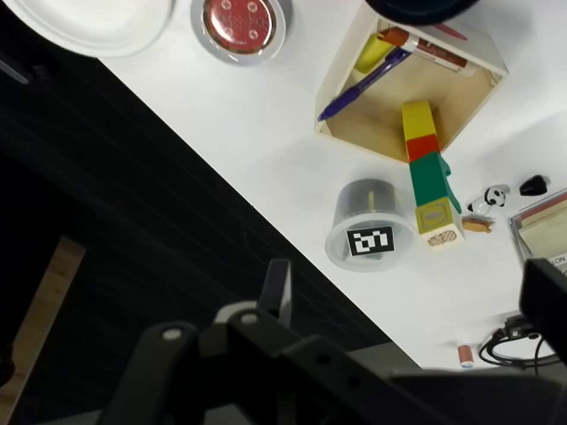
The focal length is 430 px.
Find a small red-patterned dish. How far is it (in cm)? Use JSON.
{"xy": [240, 25], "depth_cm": 39.5}
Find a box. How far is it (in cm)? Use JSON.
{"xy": [365, 124], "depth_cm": 45.9}
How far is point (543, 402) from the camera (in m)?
0.09
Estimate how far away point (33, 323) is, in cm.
169.2
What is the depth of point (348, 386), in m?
0.08
